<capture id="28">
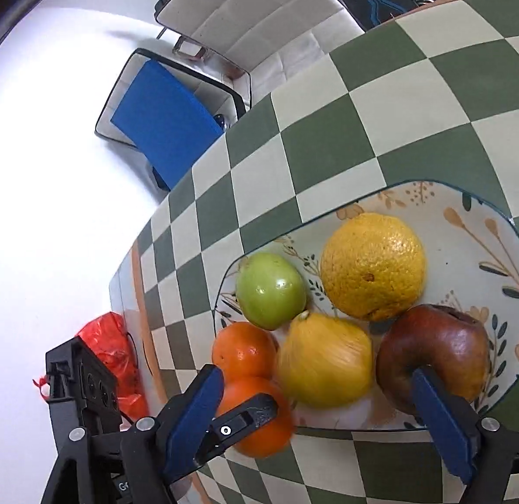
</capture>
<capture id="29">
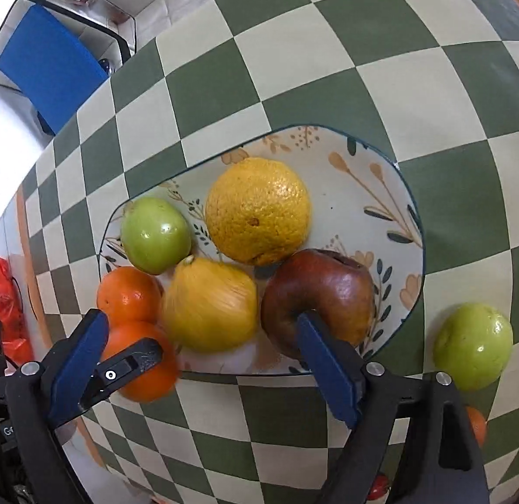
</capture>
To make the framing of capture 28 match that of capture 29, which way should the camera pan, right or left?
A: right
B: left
A: right
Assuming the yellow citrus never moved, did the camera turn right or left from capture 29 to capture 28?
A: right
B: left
B: left
